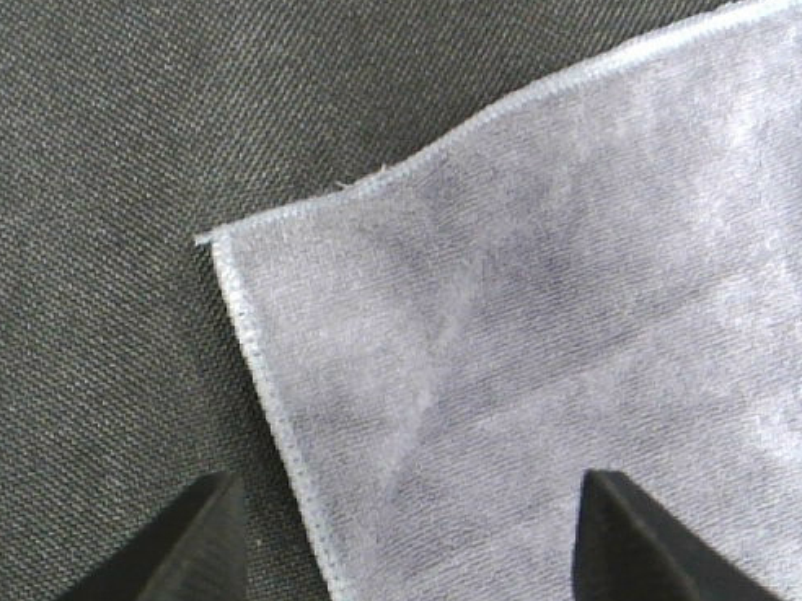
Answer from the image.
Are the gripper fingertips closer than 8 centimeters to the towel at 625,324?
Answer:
no
